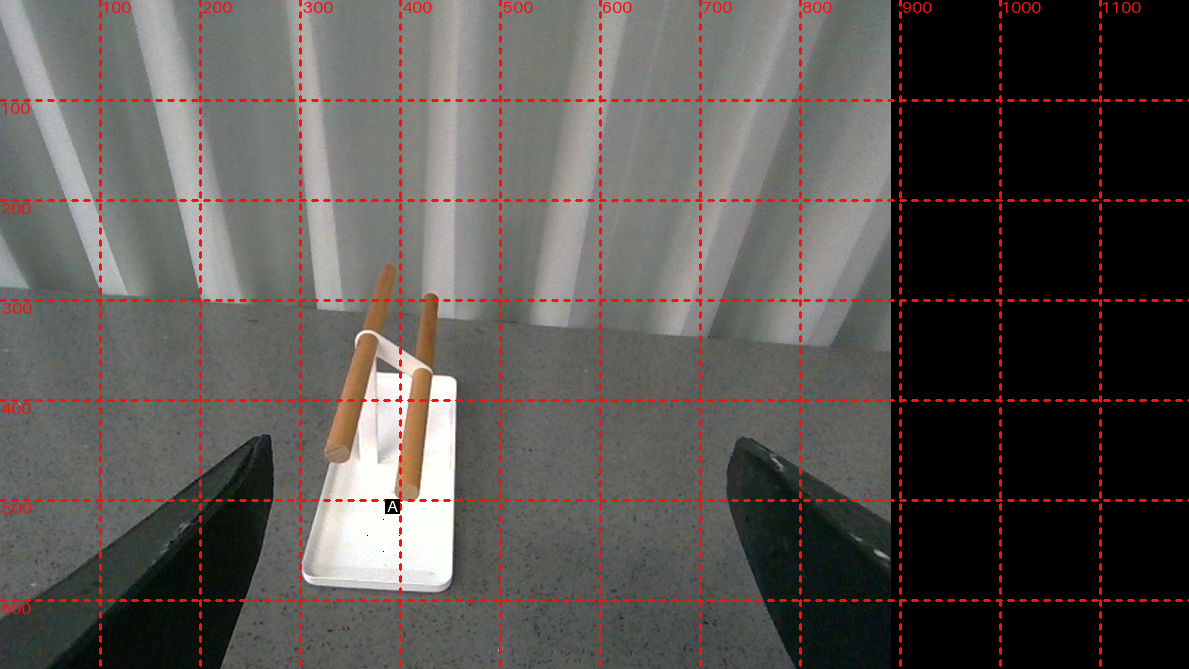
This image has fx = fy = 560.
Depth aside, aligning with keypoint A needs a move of 5.5 cm left and 26.9 cm down.
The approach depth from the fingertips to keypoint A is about 21.5 cm.
